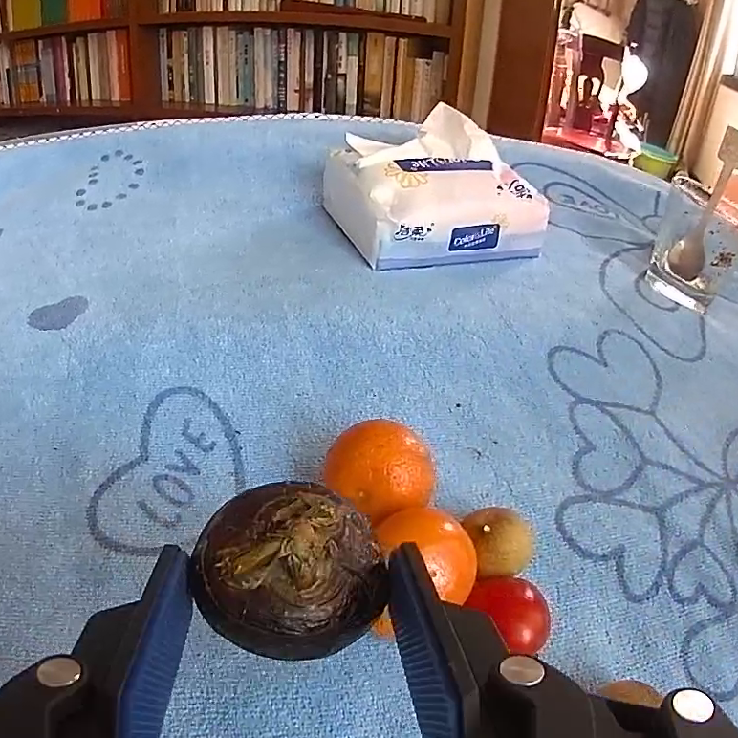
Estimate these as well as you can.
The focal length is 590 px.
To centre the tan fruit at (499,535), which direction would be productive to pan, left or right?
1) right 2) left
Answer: 1
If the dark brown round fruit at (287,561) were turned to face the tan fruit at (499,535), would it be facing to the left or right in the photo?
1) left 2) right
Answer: 2
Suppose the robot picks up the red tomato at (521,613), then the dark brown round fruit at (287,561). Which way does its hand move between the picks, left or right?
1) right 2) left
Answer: 2
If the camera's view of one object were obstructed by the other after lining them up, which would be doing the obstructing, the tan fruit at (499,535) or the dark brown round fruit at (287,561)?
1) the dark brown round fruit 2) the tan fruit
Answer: 1
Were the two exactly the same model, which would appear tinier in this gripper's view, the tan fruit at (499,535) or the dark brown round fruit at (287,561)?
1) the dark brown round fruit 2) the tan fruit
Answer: 2
